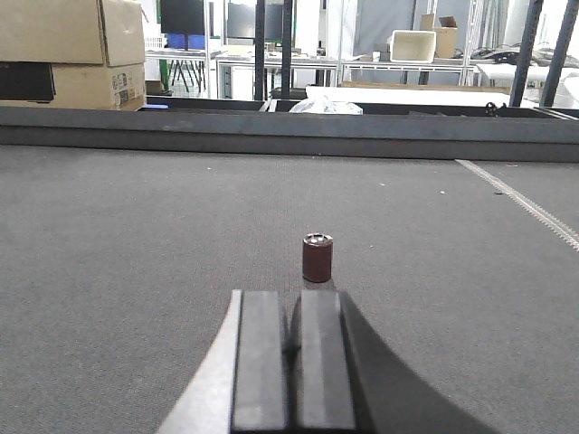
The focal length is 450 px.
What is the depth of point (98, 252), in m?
0.49
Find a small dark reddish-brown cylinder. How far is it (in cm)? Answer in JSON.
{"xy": [317, 257], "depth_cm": 46.5}
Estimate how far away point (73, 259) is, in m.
0.48
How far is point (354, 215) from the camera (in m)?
0.62
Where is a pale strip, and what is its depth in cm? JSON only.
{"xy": [535, 209], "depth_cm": 67.2}
